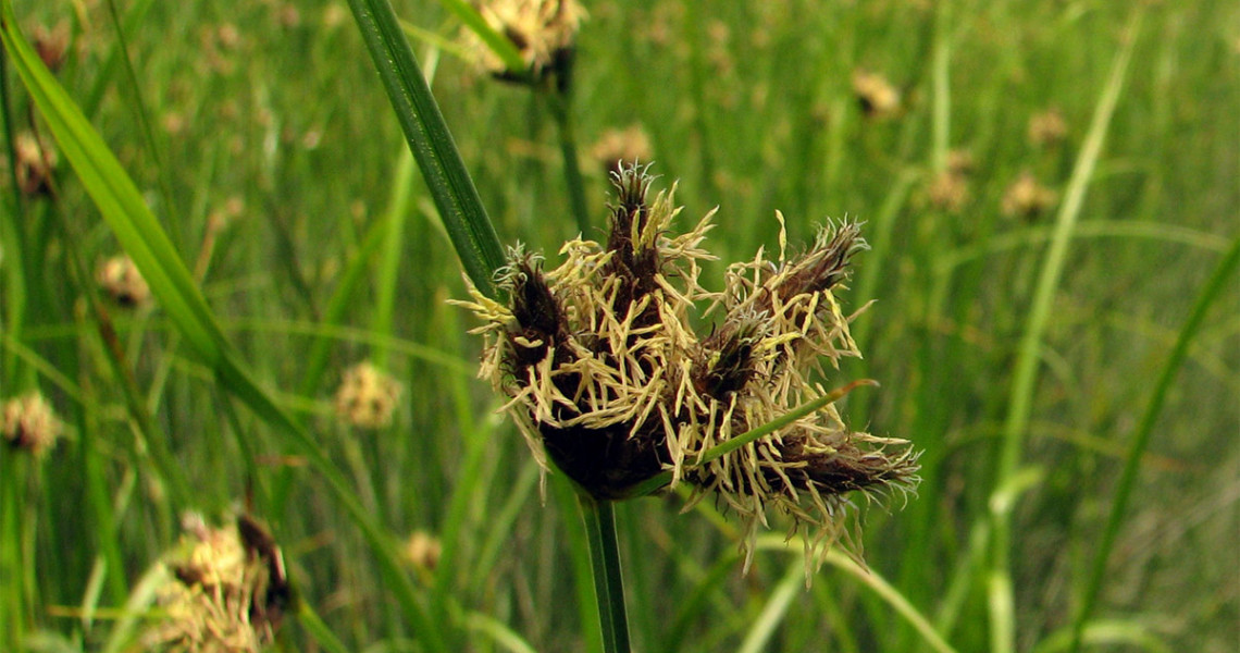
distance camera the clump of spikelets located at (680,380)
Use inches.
4.4 in

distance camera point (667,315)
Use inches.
4.5 in

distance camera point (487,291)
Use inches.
4.5 in

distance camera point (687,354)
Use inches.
4.4 in

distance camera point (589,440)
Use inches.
4.5 in

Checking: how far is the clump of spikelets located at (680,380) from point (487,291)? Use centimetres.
1.7 cm

